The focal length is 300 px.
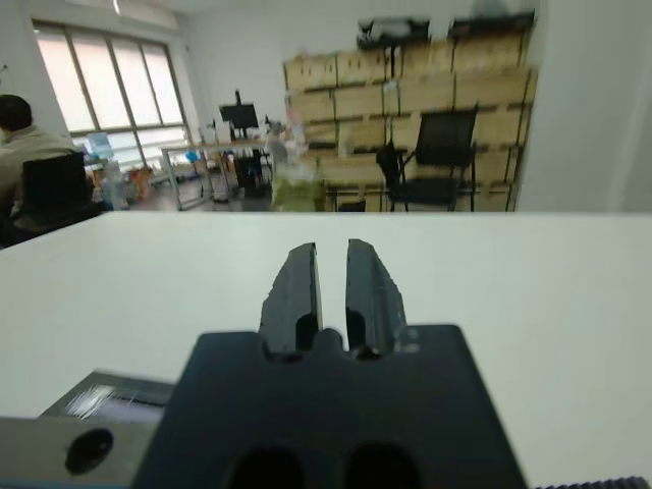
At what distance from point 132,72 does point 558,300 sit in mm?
5560

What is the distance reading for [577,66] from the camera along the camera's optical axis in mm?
1898

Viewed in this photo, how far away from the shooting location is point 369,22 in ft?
8.181

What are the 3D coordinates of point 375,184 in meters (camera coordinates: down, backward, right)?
(-0.659, -2.600, 0.332)

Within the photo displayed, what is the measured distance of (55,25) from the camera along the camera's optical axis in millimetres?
3175

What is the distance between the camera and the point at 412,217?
2.004 feet

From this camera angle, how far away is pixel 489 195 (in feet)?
8.339

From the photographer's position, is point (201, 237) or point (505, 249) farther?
point (201, 237)

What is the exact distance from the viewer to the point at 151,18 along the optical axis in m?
3.967

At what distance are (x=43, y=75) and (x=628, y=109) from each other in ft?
16.593

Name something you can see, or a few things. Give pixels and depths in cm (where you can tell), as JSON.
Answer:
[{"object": "lid", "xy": [112, 398]}, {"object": "seated person", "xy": [25, 153], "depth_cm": 160.6}]

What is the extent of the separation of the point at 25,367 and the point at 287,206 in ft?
7.427

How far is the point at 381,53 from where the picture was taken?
8.419 feet

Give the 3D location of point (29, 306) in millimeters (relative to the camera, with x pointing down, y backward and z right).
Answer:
(60, -398, -415)

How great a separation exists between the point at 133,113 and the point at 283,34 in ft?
8.893

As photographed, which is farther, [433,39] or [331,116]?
[331,116]

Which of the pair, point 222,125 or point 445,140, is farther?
point 222,125

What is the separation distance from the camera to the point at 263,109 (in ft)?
13.151
